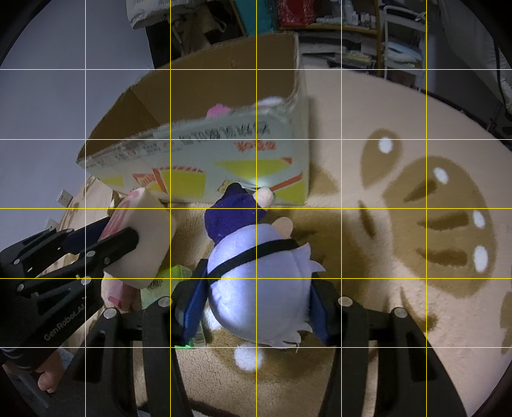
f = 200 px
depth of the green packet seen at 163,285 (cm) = 15.1
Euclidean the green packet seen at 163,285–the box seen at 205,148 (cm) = 11.9
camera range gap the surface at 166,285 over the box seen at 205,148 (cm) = 3.1
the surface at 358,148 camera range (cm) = 19.0
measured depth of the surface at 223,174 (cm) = 14.8
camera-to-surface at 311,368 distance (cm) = 11.4
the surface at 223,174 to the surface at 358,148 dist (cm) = 15.2
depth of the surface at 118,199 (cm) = 25.7
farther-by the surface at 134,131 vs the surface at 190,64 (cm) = 5.7
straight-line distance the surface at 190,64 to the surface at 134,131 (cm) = 13.0
